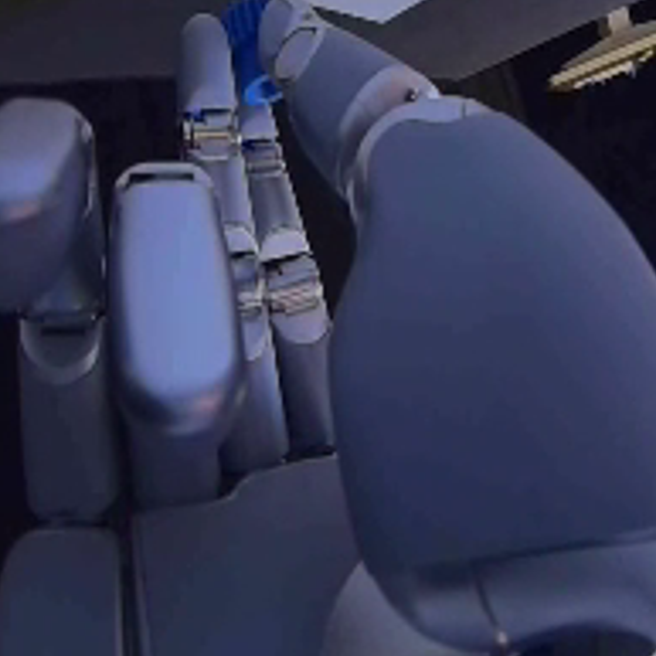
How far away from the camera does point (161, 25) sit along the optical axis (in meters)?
0.205

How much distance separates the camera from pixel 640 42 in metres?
1.124

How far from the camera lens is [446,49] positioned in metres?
0.430

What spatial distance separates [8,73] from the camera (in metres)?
0.181

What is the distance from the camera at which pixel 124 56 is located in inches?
8.62

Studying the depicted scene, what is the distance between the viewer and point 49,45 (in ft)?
0.576
